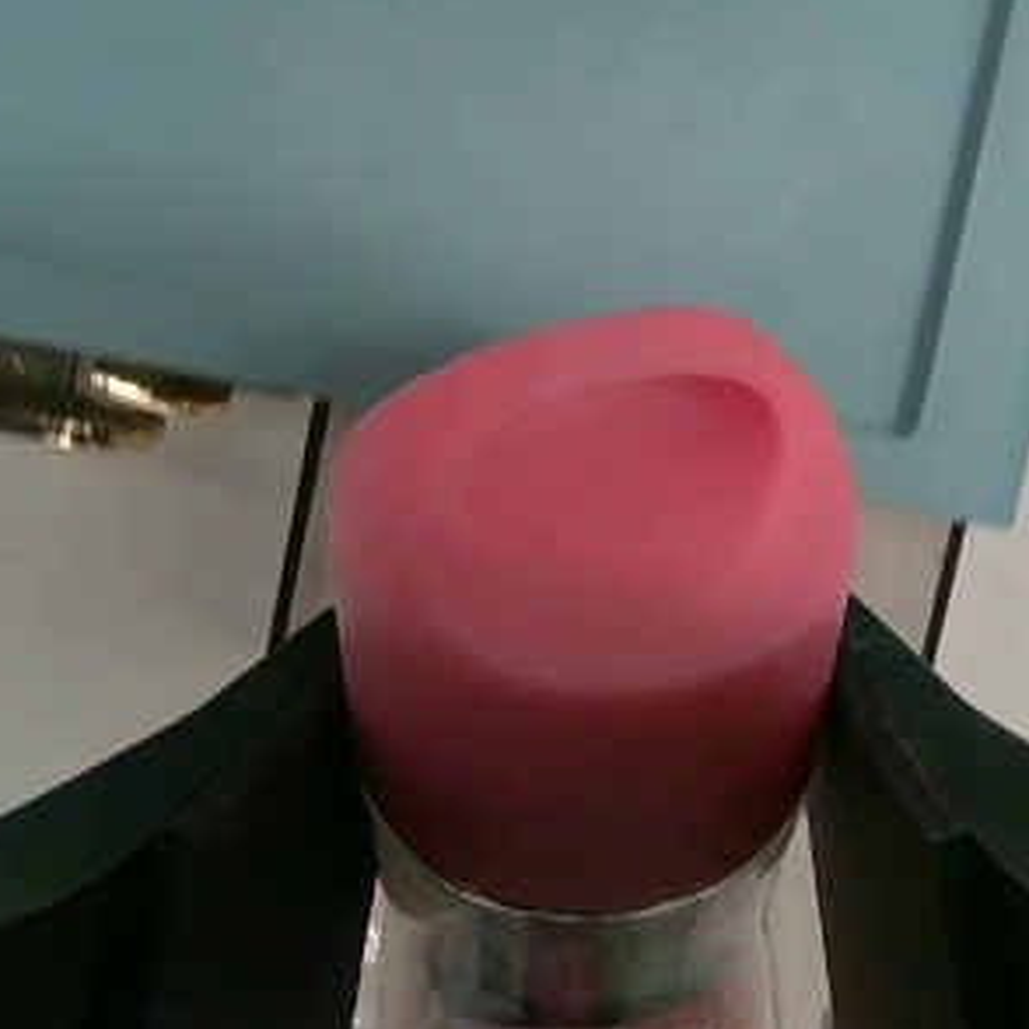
Operator: How wide must the gripper open to fit around the pink cap at (x=596, y=519)? Report lengths in millimetres. No need to be exact. Answer in a sentence.
Robot: For the pink cap at (x=596, y=519), the width is 43 millimetres.
Operator: Say the depth of the pink cap at (x=596, y=519). Report lengths in millimetres. No need to be exact. Answer in a sentence.
Robot: The pink cap at (x=596, y=519) has a depth from the camera of 109 millimetres.
Operator: Along the viewing direction, how far away is the brass knob at (x=61, y=397)? Report lengths in millimetres. No need to be exact. Answer in a sentence.
Robot: The camera is separated from the brass knob at (x=61, y=397) by 171 millimetres.
